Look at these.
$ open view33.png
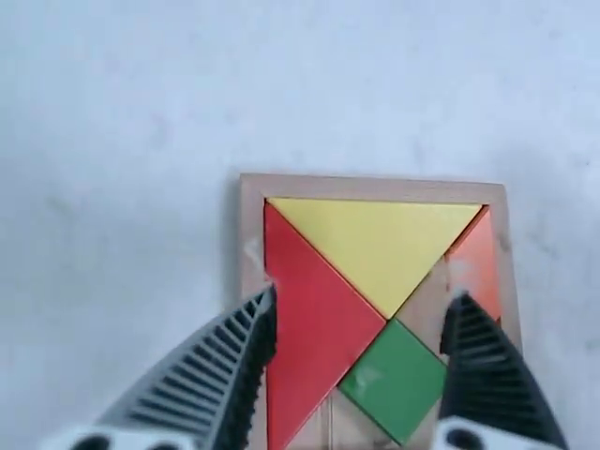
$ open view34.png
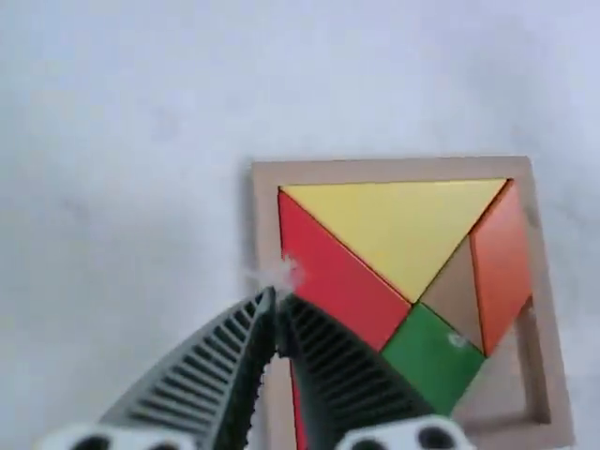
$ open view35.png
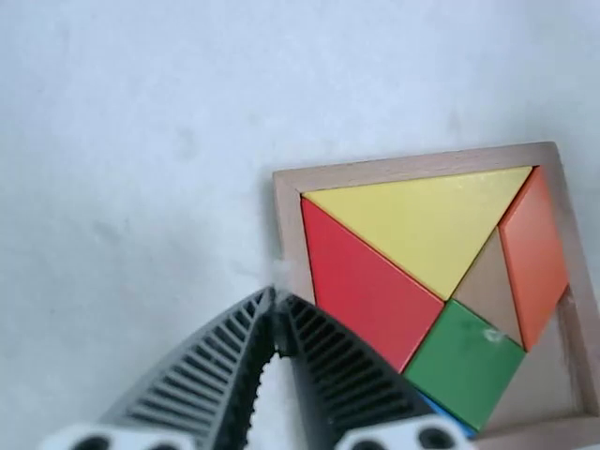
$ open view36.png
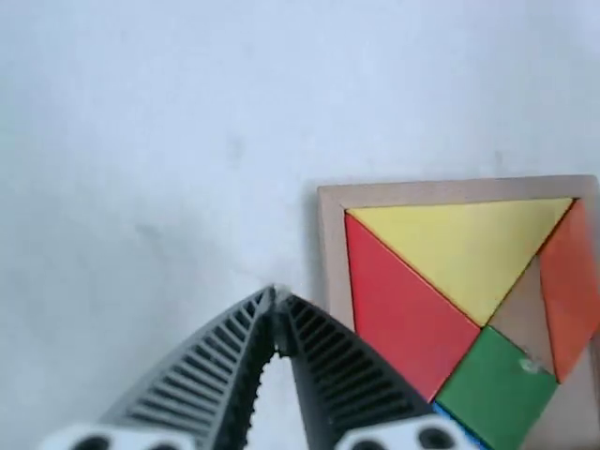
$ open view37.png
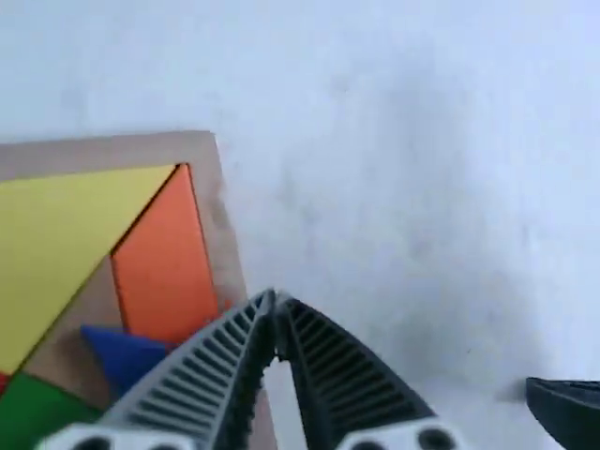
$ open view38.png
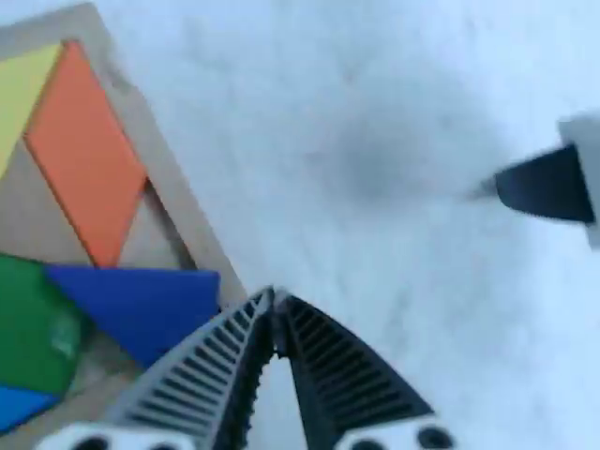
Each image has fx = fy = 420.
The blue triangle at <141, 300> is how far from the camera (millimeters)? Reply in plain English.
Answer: By my estimate, the blue triangle at <141, 300> is 125 millimetres from the camera.
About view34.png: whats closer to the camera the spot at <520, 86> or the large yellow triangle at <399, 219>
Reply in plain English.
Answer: Comparing the spot at <520, 86> with the large yellow triangle at <399, 219>, the nearer to the camera is the large yellow triangle at <399, 219>.
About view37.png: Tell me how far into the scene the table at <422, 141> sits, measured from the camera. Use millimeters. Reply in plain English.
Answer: The camera sees the table at <422, 141> at a depth of 180 millimetres.
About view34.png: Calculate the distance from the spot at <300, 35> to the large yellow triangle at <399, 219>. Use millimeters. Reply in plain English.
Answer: distance from the spot at <300, 35> to the large yellow triangle at <399, 219> is roughly 88 millimetres
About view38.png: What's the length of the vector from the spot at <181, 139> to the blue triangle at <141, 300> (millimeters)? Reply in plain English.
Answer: The actual distance between the spot at <181, 139> and the blue triangle at <141, 300> is close to 56 millimetres.
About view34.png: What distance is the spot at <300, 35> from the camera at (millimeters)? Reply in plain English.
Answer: The depth of the spot at <300, 35> is 178 millimetres.
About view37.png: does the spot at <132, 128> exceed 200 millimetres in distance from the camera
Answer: No.
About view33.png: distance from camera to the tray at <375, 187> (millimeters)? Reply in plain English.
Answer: From where the picture was taken, the tray at <375, 187> is about 172 millimetres away.
